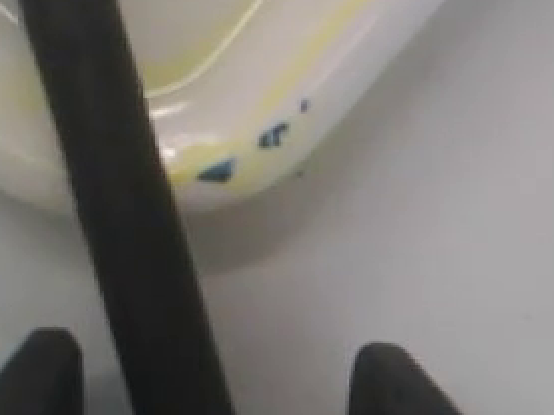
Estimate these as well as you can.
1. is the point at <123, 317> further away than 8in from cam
no
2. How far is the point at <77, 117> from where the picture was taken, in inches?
4.2in
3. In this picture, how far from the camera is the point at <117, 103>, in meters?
0.106m
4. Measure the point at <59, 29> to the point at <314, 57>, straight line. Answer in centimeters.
3.4cm
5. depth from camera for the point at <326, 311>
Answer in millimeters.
130mm
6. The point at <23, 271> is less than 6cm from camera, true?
no
